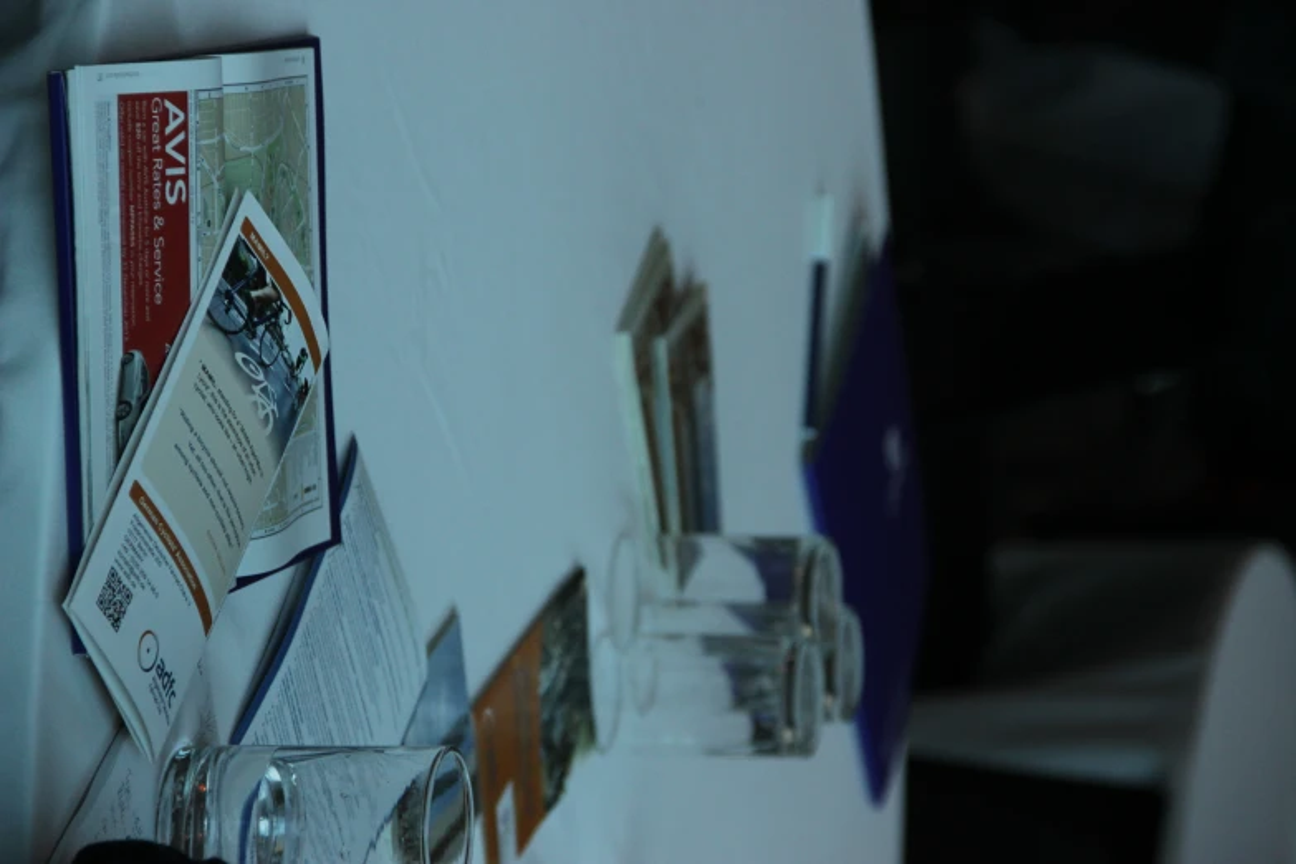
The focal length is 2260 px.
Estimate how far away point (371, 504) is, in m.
0.83
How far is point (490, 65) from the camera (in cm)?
92.4
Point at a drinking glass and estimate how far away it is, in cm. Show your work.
Pixel: (724, 696)
Opposite edges: (631, 694), (823, 697)
Size in pixels = √((823 − 631)² + (697 − 694)²) = 192 px
True size ≈ 9.2 cm
Depth = focal length × true size / size in pixels = 2260 × 9.2 / 192 = 108.3 cm
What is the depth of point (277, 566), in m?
0.77
